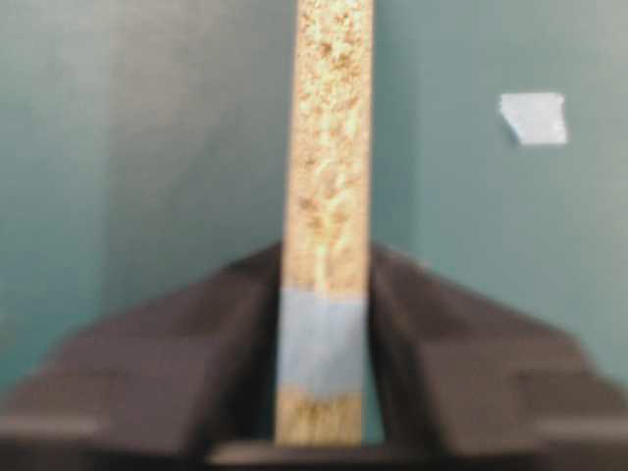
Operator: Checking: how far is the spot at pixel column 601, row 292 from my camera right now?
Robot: 17.9 cm.
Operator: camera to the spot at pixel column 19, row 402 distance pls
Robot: 6.8 cm.
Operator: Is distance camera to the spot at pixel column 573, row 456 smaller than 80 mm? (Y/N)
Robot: Y.
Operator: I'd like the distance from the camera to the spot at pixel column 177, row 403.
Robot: 6.9 cm.
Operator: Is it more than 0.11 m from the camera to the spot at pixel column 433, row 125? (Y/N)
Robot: Y.
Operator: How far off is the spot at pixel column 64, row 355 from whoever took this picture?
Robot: 7.7 cm.
